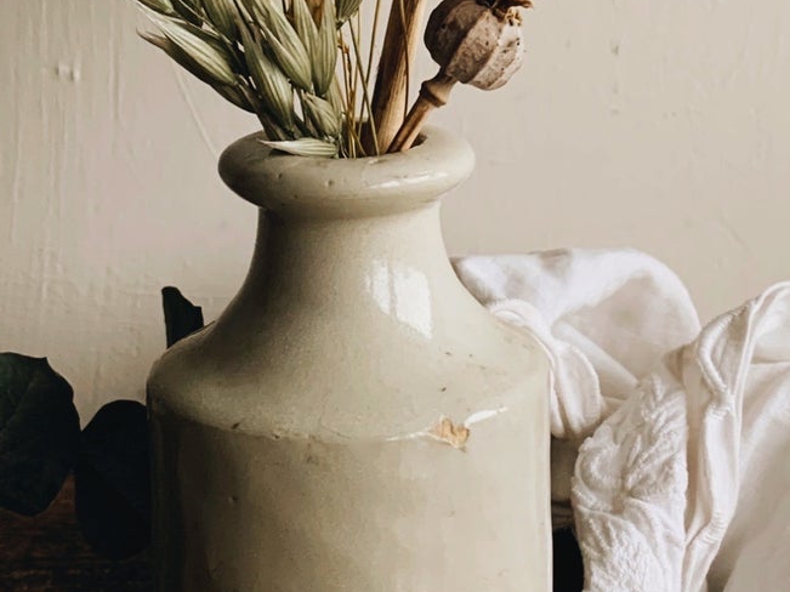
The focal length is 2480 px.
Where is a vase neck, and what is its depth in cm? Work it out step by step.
Location: (351, 240)
Edges: (257, 227), (449, 257)
Span in the image = √((449 - 257)² + (257 - 227)²) = 194 px
Real span ≈ 3.7 cm
Depth = focal length × real span / span in the image = 2480 × 3.7 / 194 = 47.3 cm
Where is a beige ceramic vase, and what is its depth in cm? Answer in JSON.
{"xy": [345, 530], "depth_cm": 45.5}
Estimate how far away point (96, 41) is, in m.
0.65
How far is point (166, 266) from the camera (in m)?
0.66
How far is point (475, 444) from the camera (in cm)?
46.1
